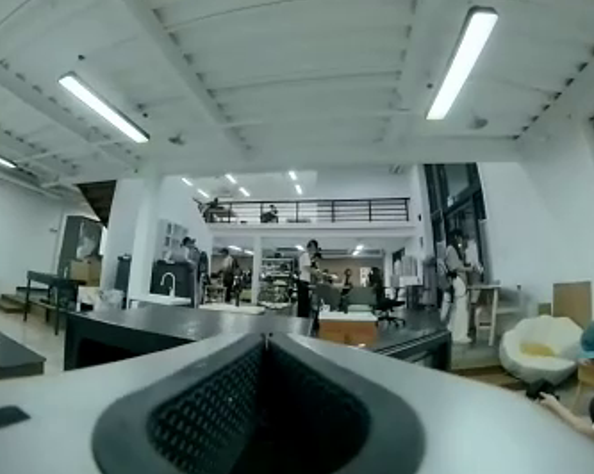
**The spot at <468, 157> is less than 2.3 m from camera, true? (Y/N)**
N.

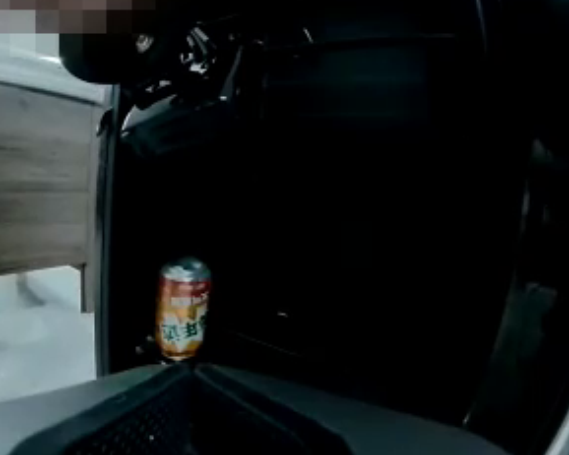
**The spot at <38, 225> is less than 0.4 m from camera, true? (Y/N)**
N.

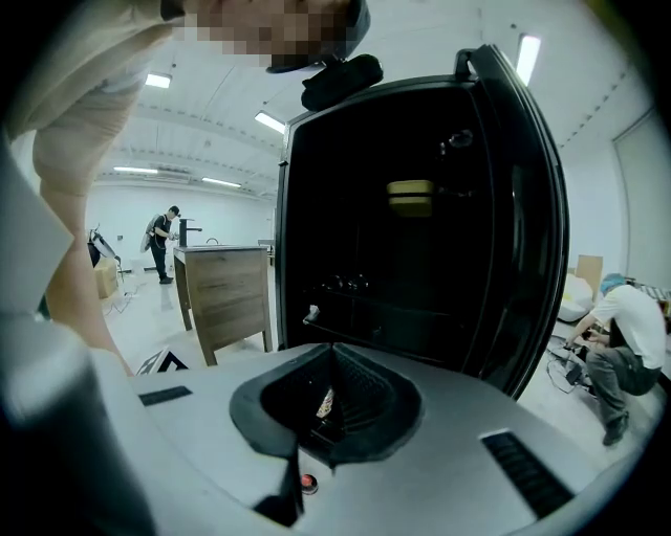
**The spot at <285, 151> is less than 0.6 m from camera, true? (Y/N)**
Y.

